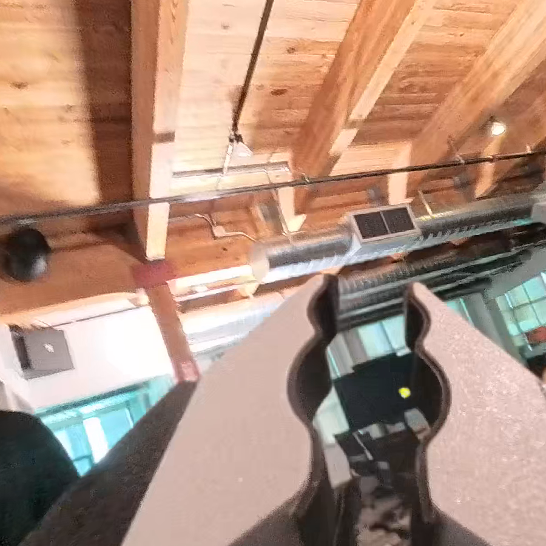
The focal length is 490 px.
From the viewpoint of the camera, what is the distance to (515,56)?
136.58 inches

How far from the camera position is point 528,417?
0.252 ft

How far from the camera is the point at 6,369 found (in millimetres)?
4327

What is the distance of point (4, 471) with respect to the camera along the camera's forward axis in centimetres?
38.8

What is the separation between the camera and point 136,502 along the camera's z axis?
7.3cm

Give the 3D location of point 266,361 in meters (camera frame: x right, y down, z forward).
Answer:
(0.000, 0.019, 0.101)

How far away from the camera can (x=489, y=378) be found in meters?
0.088

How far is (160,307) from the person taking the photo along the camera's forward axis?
4478mm

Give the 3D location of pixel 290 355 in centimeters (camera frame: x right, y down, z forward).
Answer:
(0.5, 1.8, 10.1)

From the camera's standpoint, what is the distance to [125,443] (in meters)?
0.084

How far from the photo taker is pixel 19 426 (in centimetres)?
43.8

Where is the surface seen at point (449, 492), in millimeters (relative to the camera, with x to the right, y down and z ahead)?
(26, 33, 65)
